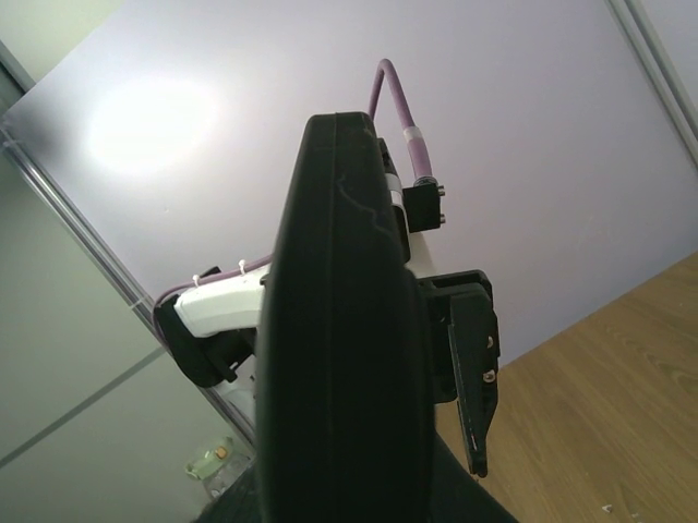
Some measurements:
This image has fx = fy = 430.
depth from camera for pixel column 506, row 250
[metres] 0.812 m
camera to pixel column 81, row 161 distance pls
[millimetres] 809 mm
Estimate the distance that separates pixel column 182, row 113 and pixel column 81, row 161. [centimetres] 22.3 cm
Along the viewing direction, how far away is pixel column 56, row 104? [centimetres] 78.7 cm
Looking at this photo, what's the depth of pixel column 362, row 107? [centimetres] 76.7 cm
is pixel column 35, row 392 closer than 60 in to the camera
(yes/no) yes
